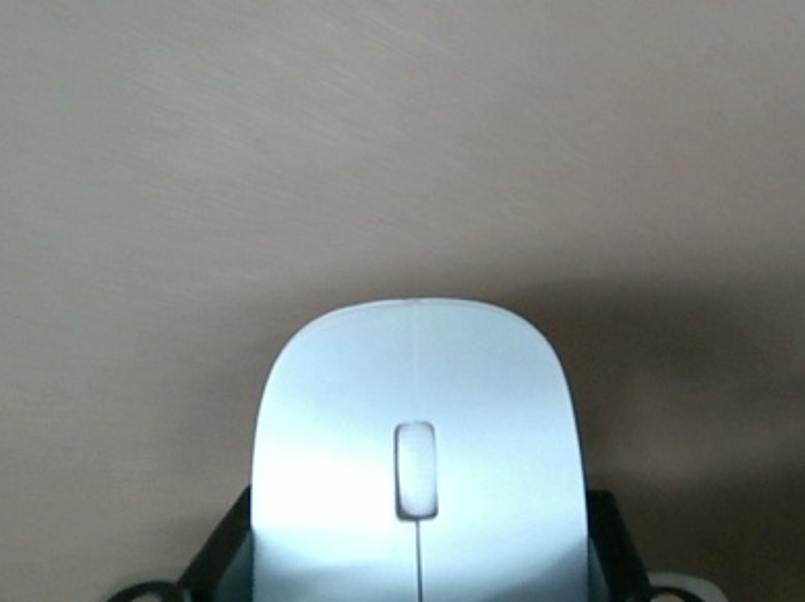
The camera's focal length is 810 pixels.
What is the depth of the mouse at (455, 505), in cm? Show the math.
Real span ≈ 5.7 cm
Edge pixels: (251, 505), (584, 505)
Span in pixels = 584 − 251 = 333 px
Depth = focal length × real span ÷ span in pixels = 810 × 5.7 ÷ 333 = 13.9 cm
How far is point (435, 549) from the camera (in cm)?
13.4
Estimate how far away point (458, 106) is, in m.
0.171
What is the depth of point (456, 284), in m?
0.172
